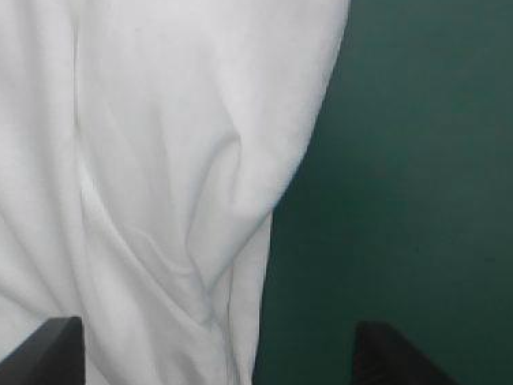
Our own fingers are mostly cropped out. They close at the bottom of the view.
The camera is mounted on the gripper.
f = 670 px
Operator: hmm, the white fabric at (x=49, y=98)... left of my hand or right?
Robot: Left!
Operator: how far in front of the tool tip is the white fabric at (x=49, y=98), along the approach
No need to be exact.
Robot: 5 in ahead.
